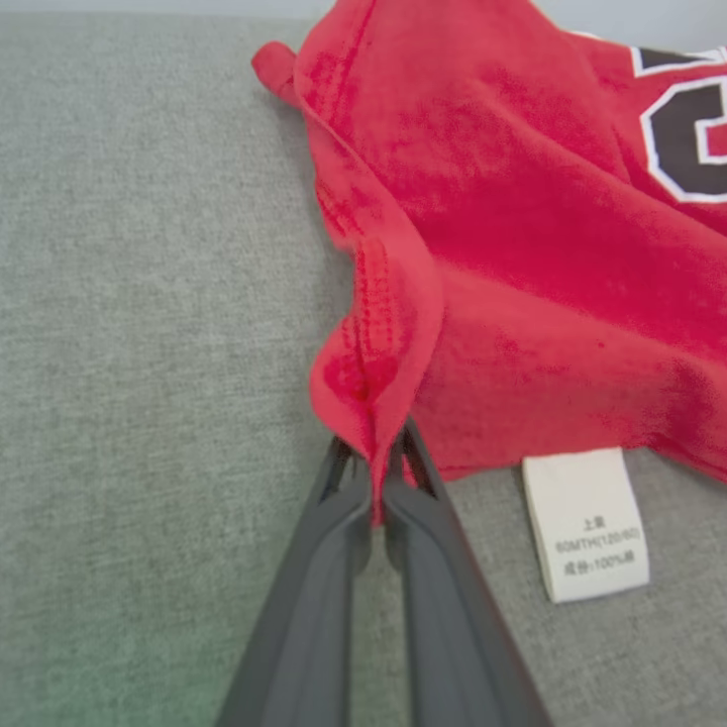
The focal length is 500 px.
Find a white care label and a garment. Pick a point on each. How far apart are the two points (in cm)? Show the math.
White care label: pixel (588, 523), depth ≈ 10.8 cm
Garment: pixel (672, 276), depth ≈ 13.5 cm
Difference in the image plane ≈ 6.8 cm
Depth difference = 13.5 − 10.8 = 2.7 cm
Total distance = √(difference in the image plane² + depth difference²) = √(6.8² + 2.7²) = 7.3 cm
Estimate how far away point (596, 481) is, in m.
0.112
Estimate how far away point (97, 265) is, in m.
0.125
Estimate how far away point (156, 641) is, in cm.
8.6
